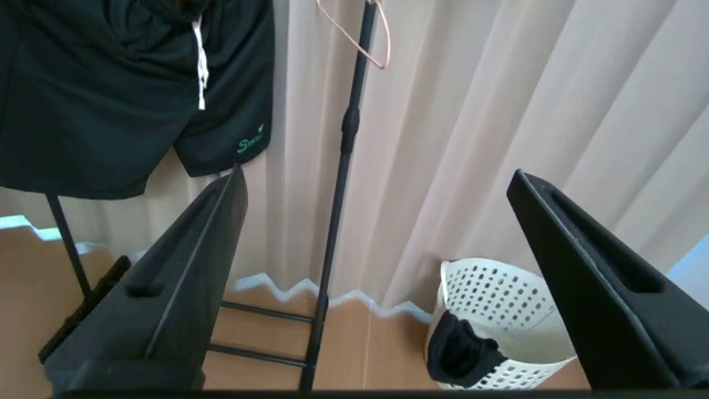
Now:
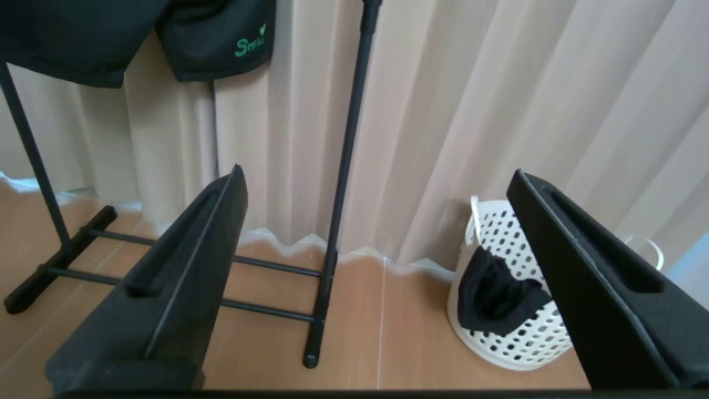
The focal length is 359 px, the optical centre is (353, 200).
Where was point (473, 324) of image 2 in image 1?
[440, 376]
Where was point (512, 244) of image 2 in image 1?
[483, 292]
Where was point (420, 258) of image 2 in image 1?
[403, 302]
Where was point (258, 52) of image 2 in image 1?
[257, 146]
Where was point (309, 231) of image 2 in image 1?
[303, 276]
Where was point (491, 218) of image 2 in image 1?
[463, 273]
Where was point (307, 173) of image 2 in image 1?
[300, 233]
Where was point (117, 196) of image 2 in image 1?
[130, 247]
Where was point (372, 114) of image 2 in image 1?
[356, 190]
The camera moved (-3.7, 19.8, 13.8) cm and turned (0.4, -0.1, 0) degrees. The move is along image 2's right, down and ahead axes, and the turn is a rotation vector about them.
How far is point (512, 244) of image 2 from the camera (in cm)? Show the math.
In image 1: (483, 292)
Lens distortion: small
Without the rotation = (483, 292) rotated by (-0.4, 0.1, 0) degrees = (484, 295)
Disparity in y = 295 - 244 = 51 px
Pixels from centre = 295 - 200 = 95 px
Depth = (focal length * move down - pixels from centre * move ahead) / disparity = (359 * 19.8 - 95 * 13.8) / 51 = (7108.2 - 1311) / 51 = 5797.2 / 51 = 113.7 cm
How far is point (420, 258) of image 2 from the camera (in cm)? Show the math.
In image 1: (403, 302)
Lens distortion: small
Without the rotation = (403, 302) rotated by (-0.4, 0.1, 0) degrees = (404, 305)
Disparity in y = 305 - 258 = 47 px
Pixels from centre = 305 - 200 = 105 px
Depth = (focal length * move down - pixels from centre * move ahead) / disparity = (359 * 19.8 - 105 * 13.8) / 47 = (7108.2 - 1449) / 47 = 5659.2 / 47 = 120.4 cm
